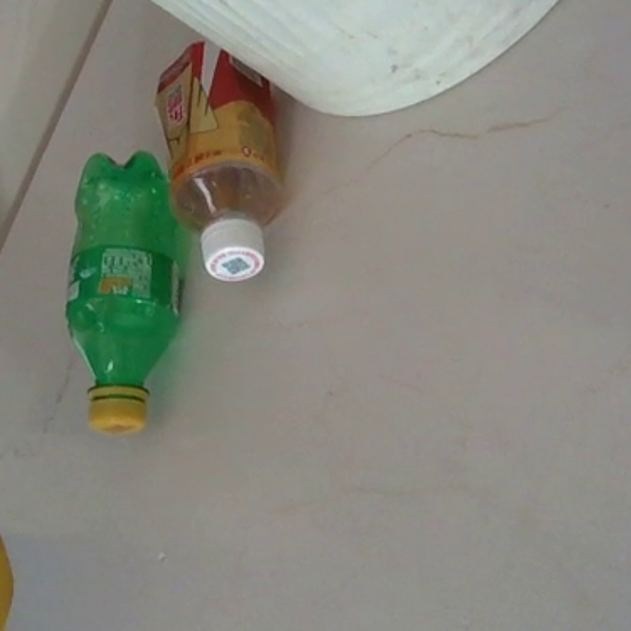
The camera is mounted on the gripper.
Determine the 3D coordinates of the green bottle in the camera frame, defined as x right, y down, z forward, and express them in inches. Answer: -4.3, -1.9, 14.3
